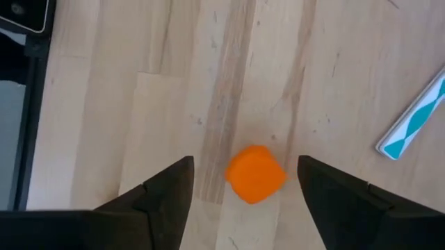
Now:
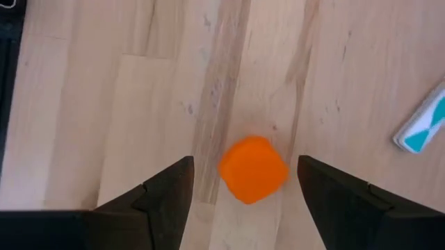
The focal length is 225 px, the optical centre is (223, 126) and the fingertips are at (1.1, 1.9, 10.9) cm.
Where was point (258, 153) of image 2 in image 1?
[259, 161]
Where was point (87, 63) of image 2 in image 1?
[107, 79]
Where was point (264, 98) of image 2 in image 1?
[264, 112]
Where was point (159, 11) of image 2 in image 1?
[171, 34]
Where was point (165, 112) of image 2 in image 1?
[177, 124]
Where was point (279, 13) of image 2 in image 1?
[276, 37]
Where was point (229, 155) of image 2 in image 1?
[234, 162]
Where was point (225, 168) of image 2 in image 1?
[231, 173]
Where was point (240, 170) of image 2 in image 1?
[245, 175]
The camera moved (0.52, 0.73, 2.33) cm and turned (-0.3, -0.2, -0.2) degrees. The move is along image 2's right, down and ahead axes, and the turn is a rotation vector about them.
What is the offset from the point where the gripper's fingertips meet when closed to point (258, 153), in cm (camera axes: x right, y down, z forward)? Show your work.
Match in image 1: (259, 161)
Lens distortion: small
With the camera's turn undone = (259, 161) rotated by (0.3, 0.2, 0.2) degrees = (260, 160)
Shift in y = 160 - 153 = 7 px, too small to triangulate
Depth by eye: about 13.0 cm
Right of the camera = (x - centre x) * depth / focal length = (258 - 223) * 13.0 / 225 = 2.0 cm
Down from the camera = (y - centre y) * depth / focal length = (153 - 126) * 13.0 / 225 = 1.6 cm
Offset = (right, down, depth) - fingertips = (2.0, 1.6, 13.0) - (1.1, 1.9, 10.9) = (0.9, -0.3, 2.1) cm
Would closing now pinch that exact spot? no
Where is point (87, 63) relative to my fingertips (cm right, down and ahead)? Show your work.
Match in image 1: (107, 79)
Lens distortion: small
With the camera's turn undone = (107, 79) rotated by (0.3, 0.2, 0.2) degrees = (108, 77)
Shift in x = 108 - 87 = 21 px
Pixels from centre = 108 - 223 = -115 px
Depth = (focal length * move right - pixels from centre * move ahead) / shift = (225 * 0.52 - (-115) * 2.33) / 21 = (117 - (-267.95)) / 21 = 384.95 / 21 = 18.3 cm
Right of the camera: about -11.3 cm
Down from the camera: about -5.2 cm
Offset = (right, down, depth) - fingertips = (-11.3, -5.2, 18.3) - (1.1, 1.9, 10.9) = (-12.4, -7.1, 7.4) cm
Would closing now pinch that exact spot? no
